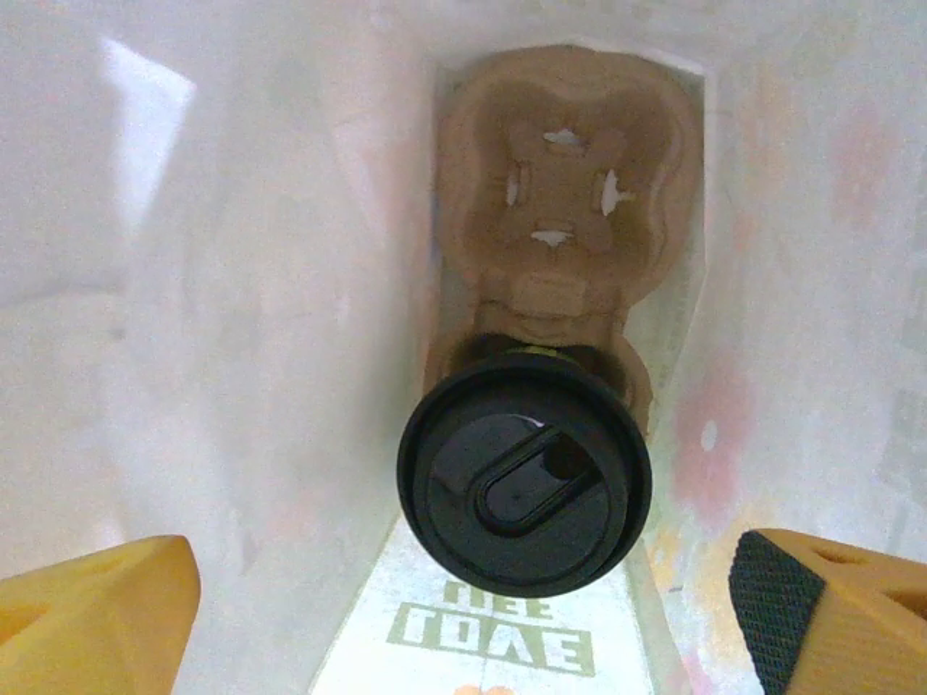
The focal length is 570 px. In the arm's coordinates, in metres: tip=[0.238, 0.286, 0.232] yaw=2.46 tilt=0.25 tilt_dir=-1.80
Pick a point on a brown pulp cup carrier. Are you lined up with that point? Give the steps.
Brown pulp cup carrier: pixel (565, 190)
Going straight down, the gripper lands at: (497, 385)
Gap right in the picture ≈ 0.028 m
Gap up in the picture ≈ 0.066 m
Picture right, in the arm's axes = (cos(yaw), sin(yaw)) = (cos(2.46), sin(2.46)) = (-0.777, 0.630)
Picture up, in the arm's axes = (-sin(yaw), cos(yaw)) = (-0.630, -0.777)
Move = gap right · picture right + gap up · picture up = 0.028 · (-0.777, 0.630) + 0.066 · (-0.630, -0.777) = (-0.063, -0.034) m
Target = tip + move = (0.238, 0.286) + (-0.063, -0.034) = (0.175, 0.252) m
Length of the move = √((-0.063)² + (-0.034)²) = 0.072 m
Lined up (within 0.02 m)? 0.072 ≥ 0.02, so no
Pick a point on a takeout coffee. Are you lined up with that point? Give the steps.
Takeout coffee: pixel (525, 469)
Going straight down, the gripper lands at: (497, 385)
Gap right in the picture ≈ 0.009 m
Gap up in the picture ≈ -0.027 m
Picture right, in the arm's axes = (cos(yaw), sin(yaw)) = (cos(2.46), sin(2.46)) = (-0.777, 0.630)
Picture up, in the arm's axes = (-sin(yaw), cos(yaw)) = (-0.630, -0.777)
Move = gap right · picture right + gap up · picture up = 0.009 · (-0.777, 0.630) + (-0.027) · (-0.630, -0.777) = (0.010, 0.027) m
Target = tip + move = (0.238, 0.286) + (0.010, 0.027) = (0.248, 0.313) m
Length of the move = √(0.010² + 0.027²) = 0.029 m
Lined up (within 0.02 m)? 0.029 ≥ 0.02, so no
